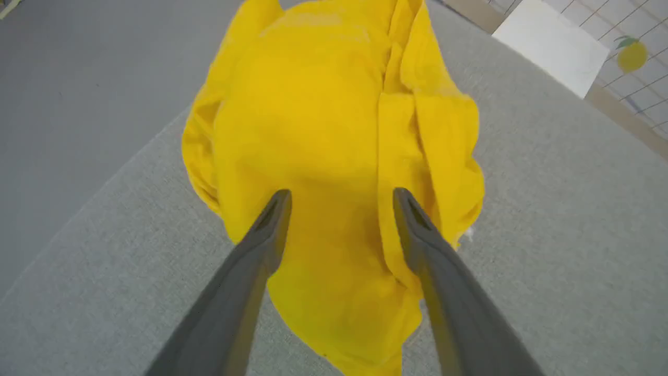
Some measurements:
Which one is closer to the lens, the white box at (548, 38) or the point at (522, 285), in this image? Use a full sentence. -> Of the white box at (548, 38) and the point at (522, 285), the shallower in depth is the point at (522, 285).
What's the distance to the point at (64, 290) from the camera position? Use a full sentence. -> The depth at the point at (64, 290) is 17.9 centimeters.
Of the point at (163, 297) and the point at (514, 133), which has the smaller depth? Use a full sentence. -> Between the point at (163, 297) and the point at (514, 133), the one closer to the camera is the point at (163, 297).
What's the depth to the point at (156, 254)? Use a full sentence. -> The point at (156, 254) lies at roughly 17.8 centimeters from the camera.
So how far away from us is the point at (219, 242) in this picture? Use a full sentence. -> The range from the camera to the point at (219, 242) is 17.6 centimeters.
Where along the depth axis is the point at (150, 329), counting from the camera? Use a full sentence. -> The point at (150, 329) lies at roughly 16.2 centimeters from the camera.
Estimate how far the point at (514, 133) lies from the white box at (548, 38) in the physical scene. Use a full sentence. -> The 3D distance between the white box at (548, 38) and the point at (514, 133) comes to 54.1 centimeters.
